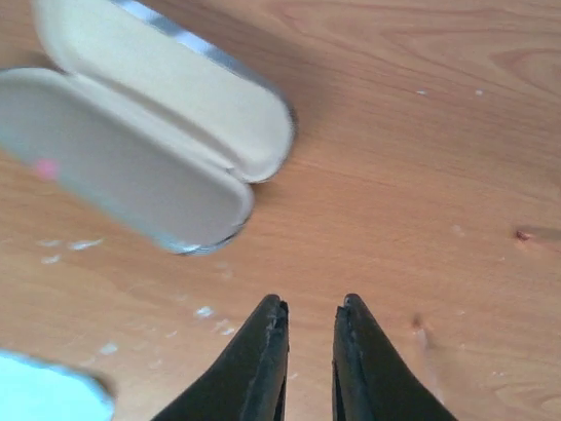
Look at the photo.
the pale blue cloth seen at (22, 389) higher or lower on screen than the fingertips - lower
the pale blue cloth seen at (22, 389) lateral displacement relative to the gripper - 16 cm to the left
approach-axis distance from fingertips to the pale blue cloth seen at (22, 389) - 6 cm
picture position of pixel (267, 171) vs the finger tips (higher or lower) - higher
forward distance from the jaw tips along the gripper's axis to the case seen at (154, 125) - 14 cm
